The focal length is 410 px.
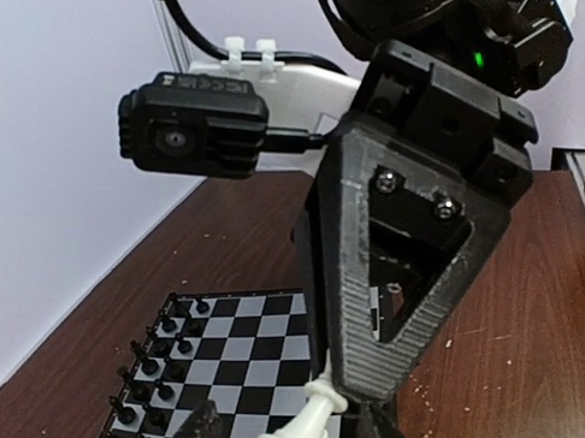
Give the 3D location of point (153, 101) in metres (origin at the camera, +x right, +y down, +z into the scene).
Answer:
(-0.047, -0.040, 0.128)

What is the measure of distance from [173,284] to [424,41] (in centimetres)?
47.7

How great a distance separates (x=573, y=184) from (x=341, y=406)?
0.611 metres

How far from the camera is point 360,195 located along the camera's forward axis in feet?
0.389

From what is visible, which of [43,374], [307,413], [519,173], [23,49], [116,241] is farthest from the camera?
[116,241]

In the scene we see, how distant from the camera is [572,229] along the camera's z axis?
17.57 inches

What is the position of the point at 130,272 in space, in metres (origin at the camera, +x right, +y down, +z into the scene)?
(-0.256, 0.086, 0.603)

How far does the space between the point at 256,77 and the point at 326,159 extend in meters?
0.044

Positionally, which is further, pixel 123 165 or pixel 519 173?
pixel 123 165

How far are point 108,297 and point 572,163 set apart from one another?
30.81 inches

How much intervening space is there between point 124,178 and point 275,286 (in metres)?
0.366

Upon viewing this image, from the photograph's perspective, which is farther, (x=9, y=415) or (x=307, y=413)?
(x=9, y=415)

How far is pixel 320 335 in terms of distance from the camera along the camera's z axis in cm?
11.6

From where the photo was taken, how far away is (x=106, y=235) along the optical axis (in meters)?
0.647

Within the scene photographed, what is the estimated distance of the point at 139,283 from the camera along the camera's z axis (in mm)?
576

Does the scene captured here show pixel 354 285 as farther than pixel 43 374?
No

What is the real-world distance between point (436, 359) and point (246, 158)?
0.303 m

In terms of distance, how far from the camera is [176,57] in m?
0.787

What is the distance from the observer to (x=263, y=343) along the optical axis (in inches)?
15.89

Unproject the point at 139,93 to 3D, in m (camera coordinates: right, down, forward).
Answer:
(-0.053, -0.043, 0.128)

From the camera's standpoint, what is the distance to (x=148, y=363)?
15.65 inches

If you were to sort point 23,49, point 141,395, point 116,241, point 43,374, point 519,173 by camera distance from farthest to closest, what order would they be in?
point 116,241 > point 23,49 > point 43,374 > point 141,395 > point 519,173

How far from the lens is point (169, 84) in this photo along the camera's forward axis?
0.133m
